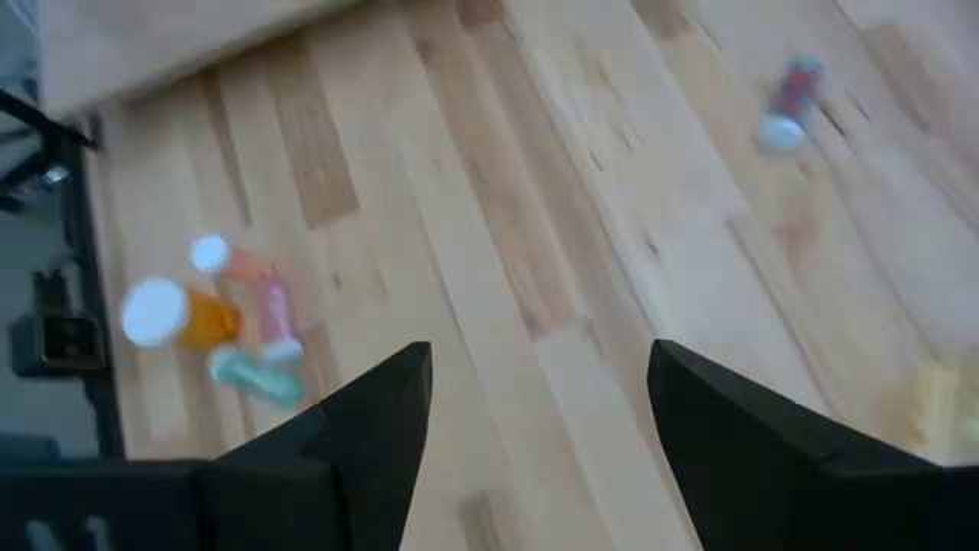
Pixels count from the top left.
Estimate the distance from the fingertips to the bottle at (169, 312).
305 millimeters

